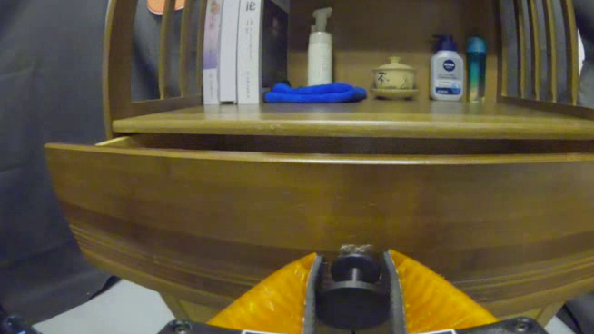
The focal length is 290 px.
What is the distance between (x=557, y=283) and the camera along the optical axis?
156 millimetres

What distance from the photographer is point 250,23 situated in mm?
398

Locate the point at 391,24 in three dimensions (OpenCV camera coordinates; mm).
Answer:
(190, -345, 526)

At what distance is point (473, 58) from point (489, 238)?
49.7 cm

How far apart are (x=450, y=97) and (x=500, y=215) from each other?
1.371ft

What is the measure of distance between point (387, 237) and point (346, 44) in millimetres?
530

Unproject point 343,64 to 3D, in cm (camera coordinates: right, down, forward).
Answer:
(9.3, -24.7, 57.8)

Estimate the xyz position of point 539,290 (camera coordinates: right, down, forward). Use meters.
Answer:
(0.194, 0.133, 0.161)

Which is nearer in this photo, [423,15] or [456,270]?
[456,270]

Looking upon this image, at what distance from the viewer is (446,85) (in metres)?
0.483

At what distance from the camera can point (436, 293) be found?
99mm

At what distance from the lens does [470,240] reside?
15.7 cm

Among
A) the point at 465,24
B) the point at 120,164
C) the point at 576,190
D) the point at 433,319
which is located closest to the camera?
the point at 433,319

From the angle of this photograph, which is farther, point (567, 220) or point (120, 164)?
point (120, 164)

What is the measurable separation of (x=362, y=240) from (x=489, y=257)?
9.1 cm

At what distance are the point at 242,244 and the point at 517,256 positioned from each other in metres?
0.193

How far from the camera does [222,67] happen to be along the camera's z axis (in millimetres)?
427

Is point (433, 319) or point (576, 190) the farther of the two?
point (576, 190)

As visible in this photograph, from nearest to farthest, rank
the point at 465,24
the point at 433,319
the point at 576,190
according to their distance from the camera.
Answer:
the point at 433,319
the point at 576,190
the point at 465,24

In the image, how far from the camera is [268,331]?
8.9cm

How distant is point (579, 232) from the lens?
0.138 meters

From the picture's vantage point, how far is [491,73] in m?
0.473

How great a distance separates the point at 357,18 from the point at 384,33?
0.070 m
